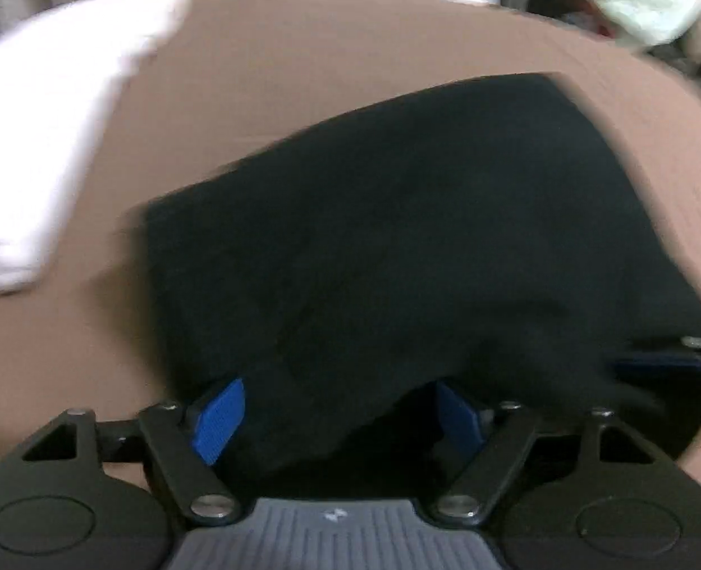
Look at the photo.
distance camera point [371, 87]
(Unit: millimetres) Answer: Approx. 332 mm.
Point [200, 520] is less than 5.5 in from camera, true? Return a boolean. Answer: True
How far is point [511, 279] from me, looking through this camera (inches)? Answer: Approx. 6.3 in.
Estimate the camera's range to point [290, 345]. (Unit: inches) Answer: Approx. 5.7 in.
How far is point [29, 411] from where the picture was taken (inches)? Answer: Approx. 6.0 in.
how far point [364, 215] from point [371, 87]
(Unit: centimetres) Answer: Approx. 21.7 cm.
